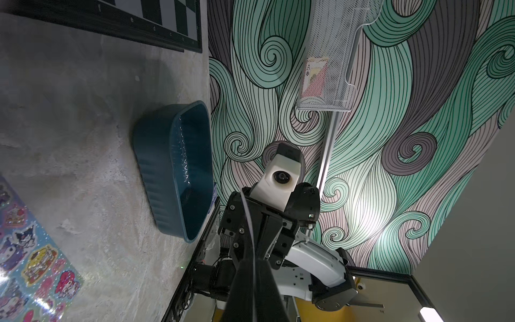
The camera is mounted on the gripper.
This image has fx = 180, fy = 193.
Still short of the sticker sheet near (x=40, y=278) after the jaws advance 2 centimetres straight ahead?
yes

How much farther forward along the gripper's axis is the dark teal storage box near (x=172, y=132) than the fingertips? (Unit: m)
0.19

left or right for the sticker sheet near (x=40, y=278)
left

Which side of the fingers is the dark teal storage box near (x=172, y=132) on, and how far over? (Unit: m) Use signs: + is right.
-0.12

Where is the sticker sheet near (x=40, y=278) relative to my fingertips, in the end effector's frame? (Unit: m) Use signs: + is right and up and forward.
(-0.20, -0.07, 0.04)

